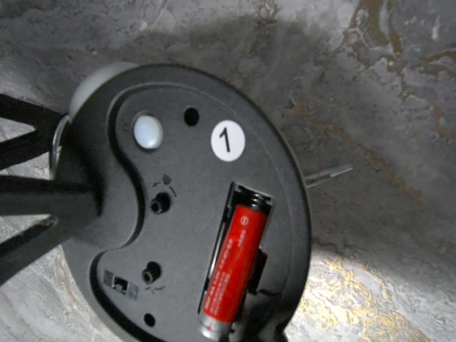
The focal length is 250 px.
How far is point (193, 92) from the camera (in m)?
0.094
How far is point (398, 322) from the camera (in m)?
0.131
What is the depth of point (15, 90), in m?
0.178
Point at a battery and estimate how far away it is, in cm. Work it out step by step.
Position in the image: (238, 250)
Opposite edges: (209, 338), (257, 194)
Size in the image = √((257 - 209)² + (338 - 194)²) = 152 px
Real size ≈ 5.6 cm
Distance from the camera = focal length × real size / size in the image = 250 × 5.6 / 152 = 9.2 cm
